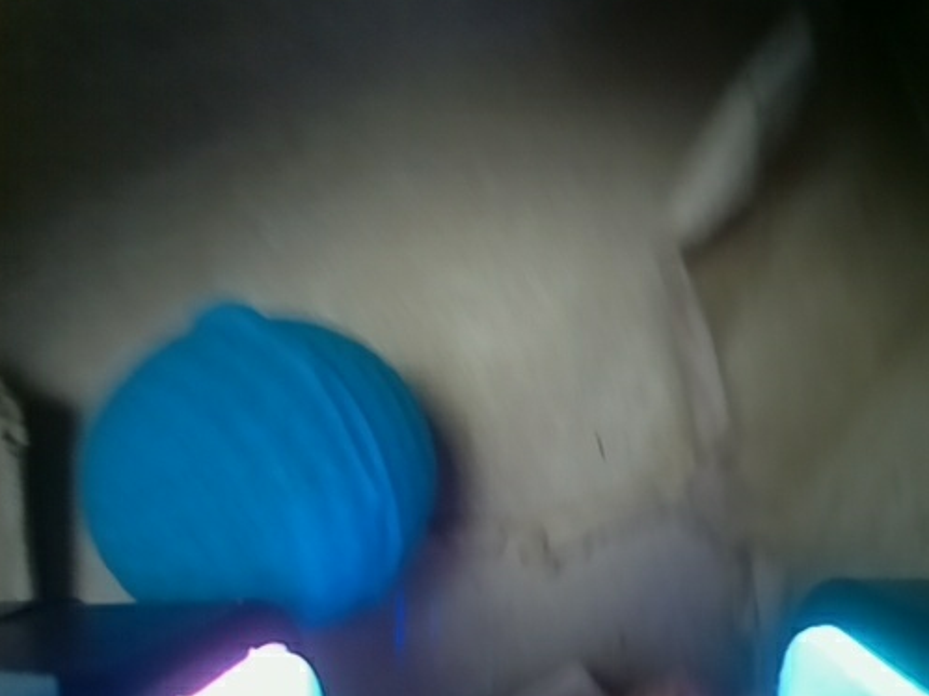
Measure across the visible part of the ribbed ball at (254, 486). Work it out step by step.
Real size ≈ 3.2 cm
Edge pixels: (239, 601), (278, 318)
Apparent size = √((278 - 239)² + (601 - 318)²) = 286 px
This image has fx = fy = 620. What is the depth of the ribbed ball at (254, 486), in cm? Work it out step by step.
Depth = focal length × real size / apparent size = 620 × 3.2 / 286 = 6.9 cm
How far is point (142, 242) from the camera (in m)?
0.096
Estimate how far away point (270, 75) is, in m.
0.093
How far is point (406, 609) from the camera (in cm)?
9.3
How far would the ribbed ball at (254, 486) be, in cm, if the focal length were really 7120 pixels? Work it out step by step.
Depth = focal length × real size / apparent size = 7120 × 3.2 / 286 = 79.7 cm
